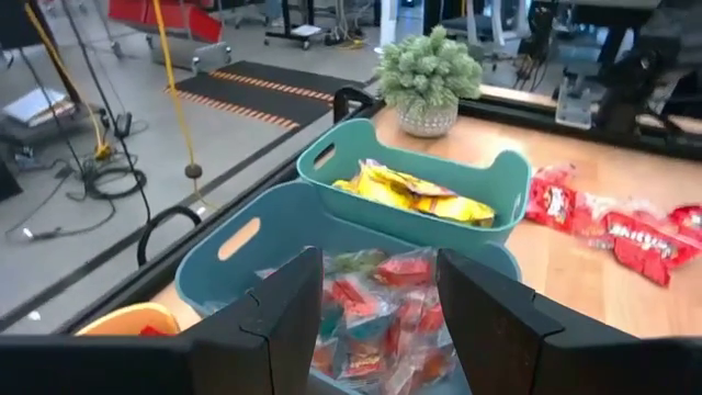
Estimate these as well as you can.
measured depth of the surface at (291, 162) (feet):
1.5
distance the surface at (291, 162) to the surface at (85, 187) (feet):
6.4
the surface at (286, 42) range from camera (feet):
13.6
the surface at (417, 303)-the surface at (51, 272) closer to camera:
surface at (417, 303)
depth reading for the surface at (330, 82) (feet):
10.2
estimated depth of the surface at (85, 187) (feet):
6.1
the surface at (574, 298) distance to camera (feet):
1.0
